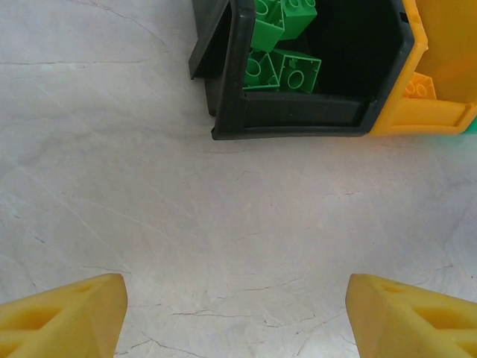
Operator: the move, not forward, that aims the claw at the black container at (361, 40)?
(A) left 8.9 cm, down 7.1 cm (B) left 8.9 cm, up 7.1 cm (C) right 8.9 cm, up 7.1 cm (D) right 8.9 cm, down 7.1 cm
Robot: C
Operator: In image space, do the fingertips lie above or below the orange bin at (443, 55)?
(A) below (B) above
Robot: A
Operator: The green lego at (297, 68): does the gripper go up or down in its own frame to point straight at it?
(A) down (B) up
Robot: B
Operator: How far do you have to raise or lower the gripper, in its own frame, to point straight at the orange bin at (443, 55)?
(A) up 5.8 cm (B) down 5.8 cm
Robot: A
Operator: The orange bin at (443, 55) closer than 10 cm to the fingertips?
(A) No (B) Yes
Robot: A
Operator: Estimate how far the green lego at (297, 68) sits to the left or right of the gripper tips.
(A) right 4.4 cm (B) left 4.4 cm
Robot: A
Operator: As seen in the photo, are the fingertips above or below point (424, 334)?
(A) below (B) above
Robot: B
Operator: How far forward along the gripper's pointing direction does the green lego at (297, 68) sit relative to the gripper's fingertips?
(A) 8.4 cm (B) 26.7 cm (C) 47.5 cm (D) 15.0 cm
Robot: D
